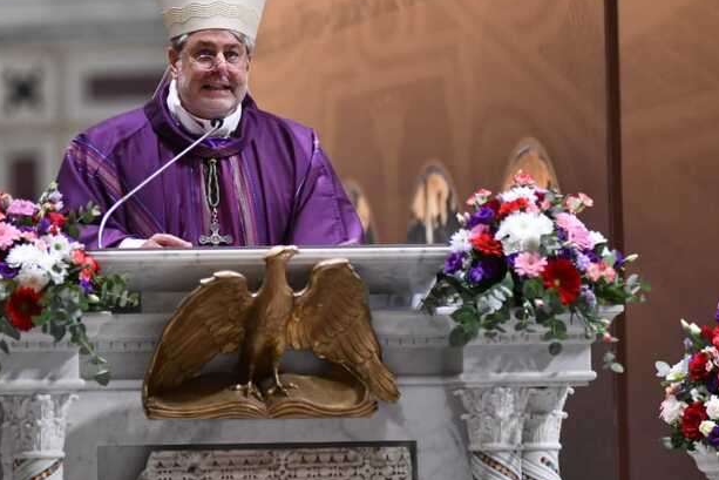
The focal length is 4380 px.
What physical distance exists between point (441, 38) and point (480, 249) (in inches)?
272

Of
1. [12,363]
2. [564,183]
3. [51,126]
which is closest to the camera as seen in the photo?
[12,363]

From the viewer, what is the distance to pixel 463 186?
646 inches

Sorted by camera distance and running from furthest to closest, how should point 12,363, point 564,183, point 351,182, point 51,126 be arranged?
point 51,126
point 351,182
point 564,183
point 12,363

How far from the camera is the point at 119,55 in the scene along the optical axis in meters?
28.9

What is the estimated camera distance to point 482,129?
52.4ft

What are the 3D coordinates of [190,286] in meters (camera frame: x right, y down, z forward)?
(-0.38, 0.11, 9.86)

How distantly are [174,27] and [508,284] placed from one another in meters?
2.13

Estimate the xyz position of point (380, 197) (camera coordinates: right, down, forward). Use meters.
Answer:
(0.09, -0.17, 18.05)

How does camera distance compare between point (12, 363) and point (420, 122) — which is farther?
point (420, 122)

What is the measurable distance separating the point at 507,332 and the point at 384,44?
314 inches

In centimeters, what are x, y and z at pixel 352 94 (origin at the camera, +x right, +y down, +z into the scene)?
(-3, -61, 1839)

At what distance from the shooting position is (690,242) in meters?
14.0

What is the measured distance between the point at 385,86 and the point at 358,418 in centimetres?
791

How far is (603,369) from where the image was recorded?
46.0 feet

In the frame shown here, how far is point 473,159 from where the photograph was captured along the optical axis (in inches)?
638

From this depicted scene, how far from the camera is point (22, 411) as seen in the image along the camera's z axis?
9420mm

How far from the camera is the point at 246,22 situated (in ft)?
37.7

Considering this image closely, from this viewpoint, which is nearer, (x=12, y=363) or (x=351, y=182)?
(x=12, y=363)

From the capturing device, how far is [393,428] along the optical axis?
9.98 meters

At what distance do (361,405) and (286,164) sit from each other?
204 cm

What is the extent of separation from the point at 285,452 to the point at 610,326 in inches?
166

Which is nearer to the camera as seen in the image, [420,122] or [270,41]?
[420,122]
